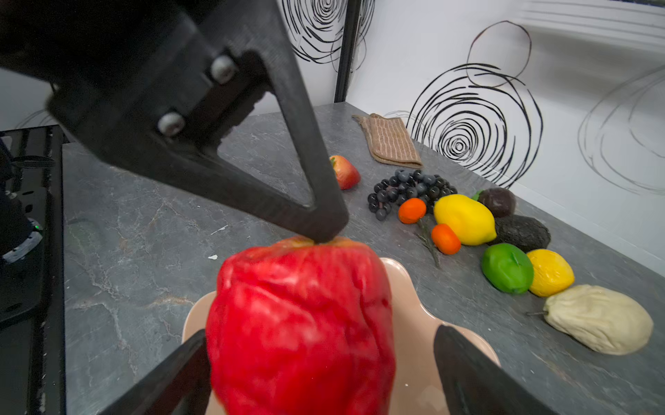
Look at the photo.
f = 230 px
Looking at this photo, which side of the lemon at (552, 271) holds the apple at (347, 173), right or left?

left

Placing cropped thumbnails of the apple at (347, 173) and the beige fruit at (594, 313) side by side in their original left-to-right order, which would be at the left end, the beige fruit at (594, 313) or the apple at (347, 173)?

the apple

